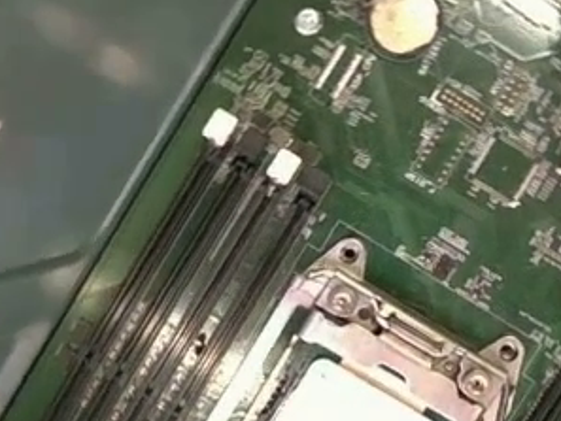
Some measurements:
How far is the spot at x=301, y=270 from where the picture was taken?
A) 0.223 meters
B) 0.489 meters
A
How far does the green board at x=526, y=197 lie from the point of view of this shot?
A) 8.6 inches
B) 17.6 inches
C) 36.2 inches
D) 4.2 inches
A
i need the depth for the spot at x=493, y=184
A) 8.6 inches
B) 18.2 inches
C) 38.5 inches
A
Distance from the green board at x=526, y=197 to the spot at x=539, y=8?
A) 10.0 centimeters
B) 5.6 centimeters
B
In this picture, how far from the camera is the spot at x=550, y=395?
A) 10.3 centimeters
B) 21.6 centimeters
B
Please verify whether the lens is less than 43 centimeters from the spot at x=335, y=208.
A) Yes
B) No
A
